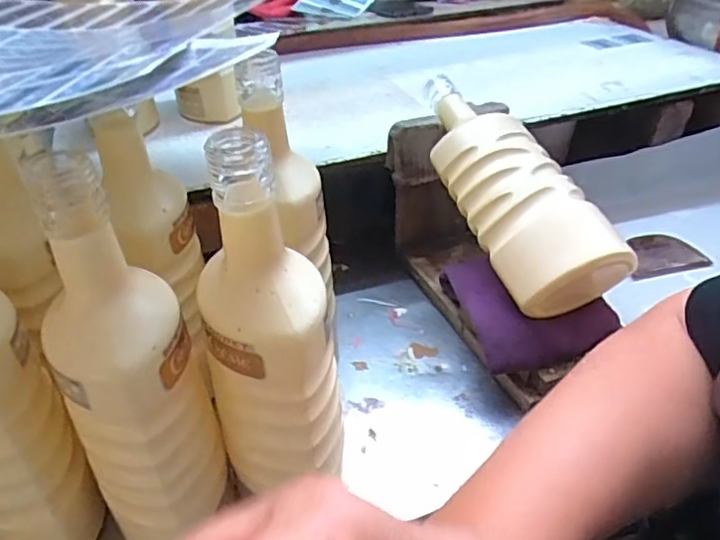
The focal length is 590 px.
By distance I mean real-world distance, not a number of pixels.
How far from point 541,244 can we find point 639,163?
1.170 feet

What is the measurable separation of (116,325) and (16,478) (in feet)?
0.379

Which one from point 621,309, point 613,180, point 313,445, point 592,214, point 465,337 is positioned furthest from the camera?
point 613,180

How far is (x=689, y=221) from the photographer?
687mm

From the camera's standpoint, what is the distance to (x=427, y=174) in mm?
556

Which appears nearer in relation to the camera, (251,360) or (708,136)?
(251,360)

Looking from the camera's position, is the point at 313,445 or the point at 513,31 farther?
the point at 513,31

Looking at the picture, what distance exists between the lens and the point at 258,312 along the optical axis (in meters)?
0.287

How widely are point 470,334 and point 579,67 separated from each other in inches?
18.15

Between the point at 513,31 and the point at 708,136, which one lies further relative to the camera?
the point at 513,31

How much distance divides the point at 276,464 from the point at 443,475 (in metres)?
0.138

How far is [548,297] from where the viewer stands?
43.2 centimetres

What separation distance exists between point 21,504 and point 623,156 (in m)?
0.670

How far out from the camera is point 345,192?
0.585 metres

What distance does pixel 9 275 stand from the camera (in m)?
0.366

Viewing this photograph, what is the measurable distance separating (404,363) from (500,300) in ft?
0.321

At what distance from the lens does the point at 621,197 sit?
2.299 ft

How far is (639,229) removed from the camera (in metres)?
0.656

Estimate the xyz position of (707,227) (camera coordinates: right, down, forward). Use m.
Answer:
(0.395, -0.048, 0.674)

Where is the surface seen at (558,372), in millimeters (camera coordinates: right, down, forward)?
(151, 78, 452)

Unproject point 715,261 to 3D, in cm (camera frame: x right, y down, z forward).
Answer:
(36.9, -0.9, 61.6)

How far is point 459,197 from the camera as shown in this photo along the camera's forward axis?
485 millimetres

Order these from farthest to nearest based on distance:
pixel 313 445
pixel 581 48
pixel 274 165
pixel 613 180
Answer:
pixel 581 48, pixel 613 180, pixel 274 165, pixel 313 445
